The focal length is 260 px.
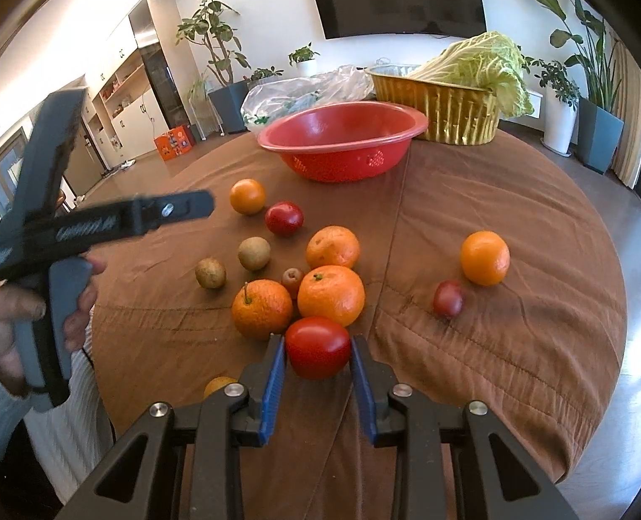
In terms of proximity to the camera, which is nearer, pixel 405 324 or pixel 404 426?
pixel 404 426

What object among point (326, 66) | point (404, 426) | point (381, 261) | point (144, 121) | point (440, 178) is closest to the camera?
point (404, 426)

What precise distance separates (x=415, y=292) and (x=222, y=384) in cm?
12.7

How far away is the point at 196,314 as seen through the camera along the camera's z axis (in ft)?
0.582

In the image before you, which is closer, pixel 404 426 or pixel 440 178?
pixel 404 426

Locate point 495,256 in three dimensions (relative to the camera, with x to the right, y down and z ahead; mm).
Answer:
(107, -4, 131)

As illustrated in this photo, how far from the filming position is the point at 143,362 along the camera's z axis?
0.503 ft

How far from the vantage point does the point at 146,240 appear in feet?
0.925

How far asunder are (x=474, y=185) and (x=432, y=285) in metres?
0.150

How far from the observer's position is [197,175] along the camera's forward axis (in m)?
0.392

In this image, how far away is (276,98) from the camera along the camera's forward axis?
442mm

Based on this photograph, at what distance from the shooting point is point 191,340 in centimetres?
16.2

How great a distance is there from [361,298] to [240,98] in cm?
262.5

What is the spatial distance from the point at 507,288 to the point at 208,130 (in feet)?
10.350

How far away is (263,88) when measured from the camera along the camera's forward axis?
0.391m

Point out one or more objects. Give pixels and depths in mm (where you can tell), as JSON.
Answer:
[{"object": "red basin", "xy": [341, 163], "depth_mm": 229}, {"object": "small red fruit", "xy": [448, 299], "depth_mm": 133}, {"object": "small orange", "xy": [220, 385]}, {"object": "brown-clothed round table", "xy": [505, 221], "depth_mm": 186}, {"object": "red tomato", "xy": [316, 351], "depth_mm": 106}]

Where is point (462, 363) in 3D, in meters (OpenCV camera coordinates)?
(0.078, 0.055, 0.116)

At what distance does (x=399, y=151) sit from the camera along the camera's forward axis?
0.238 metres
